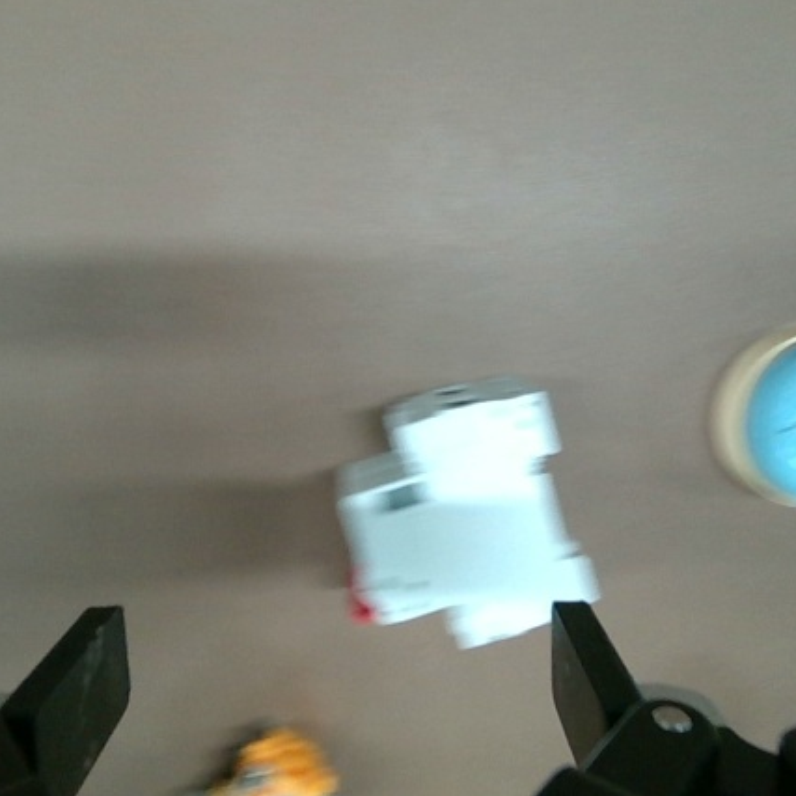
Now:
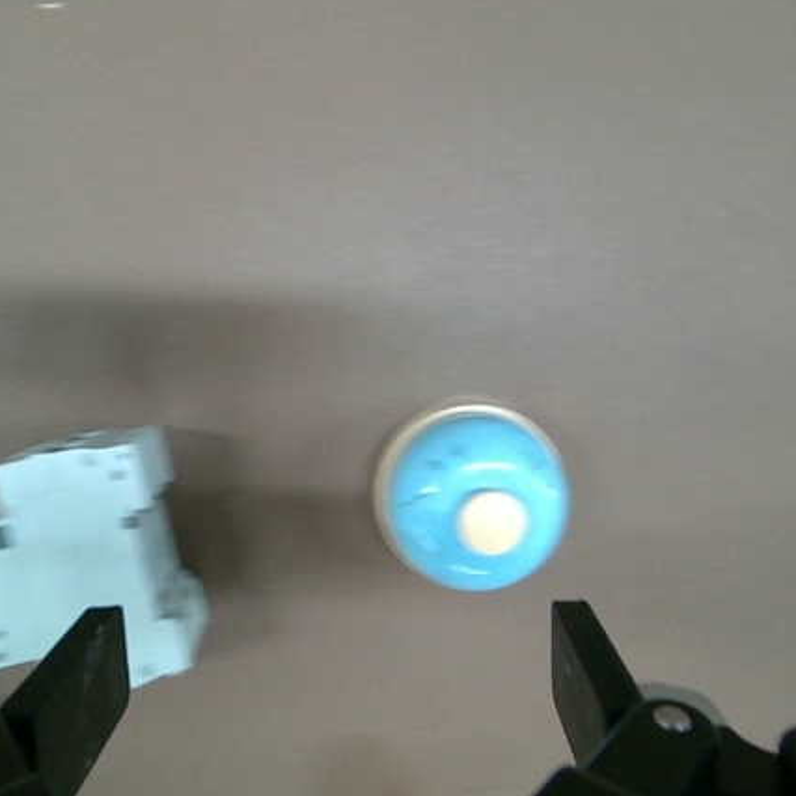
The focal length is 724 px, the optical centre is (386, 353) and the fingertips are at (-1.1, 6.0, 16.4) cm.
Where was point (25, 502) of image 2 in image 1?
[440, 457]
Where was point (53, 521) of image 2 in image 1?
[467, 473]
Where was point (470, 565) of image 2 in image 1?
out of view
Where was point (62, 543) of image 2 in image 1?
[475, 495]
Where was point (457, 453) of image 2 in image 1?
out of view
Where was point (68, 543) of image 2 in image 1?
[480, 495]
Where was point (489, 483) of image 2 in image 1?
out of view
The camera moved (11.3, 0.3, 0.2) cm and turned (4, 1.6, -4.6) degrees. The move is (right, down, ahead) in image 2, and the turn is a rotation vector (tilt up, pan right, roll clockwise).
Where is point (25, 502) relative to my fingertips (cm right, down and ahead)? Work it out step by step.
In image 1: (440, 457)
Lens distortion: small
Without the rotation = (440, 457) rotated by (-4, -1.6, 4.6) degrees = (410, 512)
Parallax in x = 410 − 25 = 385 px
Pixels from centre = 410 − 386 = 24 px
Depth = (focal length × move right − pixels from centre × move ahead) ÷ parallax = (724 × 11.3 − 24 × 0.2) ÷ 385 = (8181.2 − 4.8) ÷ 385 = 8176.4 ÷ 385 = 21.2 cm
Right of the camera = (x − centre x) × depth ÷ focal length = (25 − 386) × 21.2 ÷ 724 = -10.6 cm
Down from the camera = (y − centre y) × depth ÷ focal length = (502 − 353) × 21.2 ÷ 724 = 4.4 cm
Offset = (right, down, depth) − fingertips = (-10.6, 4.4, 21.2) − (-1.1, 6.0, 16.4) = (-9.5, -1.6, 4.8) cm
Between the fingers? no
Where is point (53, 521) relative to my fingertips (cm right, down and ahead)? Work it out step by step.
In image 1: (467, 473)
Lens distortion: small
Without the rotation = (467, 473) rotated by (-4, -1.6, 4.6) degrees = (436, 531)
Parallax in x = 436 − 53 = 383 px
Pixels from centre = 436 − 386 = 50 px
Depth = (focal length × move right − pixels from centre × move ahead) ÷ parallax = (724 × 11.3 − 50 × 0.2) ÷ 383 = (8181.2 − 10) ÷ 383 = 8171.2 ÷ 383 = 21.3 cm
Right of the camera = (x − centre x) × depth ÷ focal length = (53 − 386) × 21.3 ÷ 724 = -9.8 cm
Down from the camera = (y − centre y) × depth ÷ focal length = (521 − 353) × 21.3 ÷ 724 = 4.9 cm
Offset = (right, down, depth) − fingertips = (-9.8, 4.9, 21.3) − (-1.1, 6.0, 16.4) = (-8.7, -1.1, 4.9) cm
Between the fingers? no
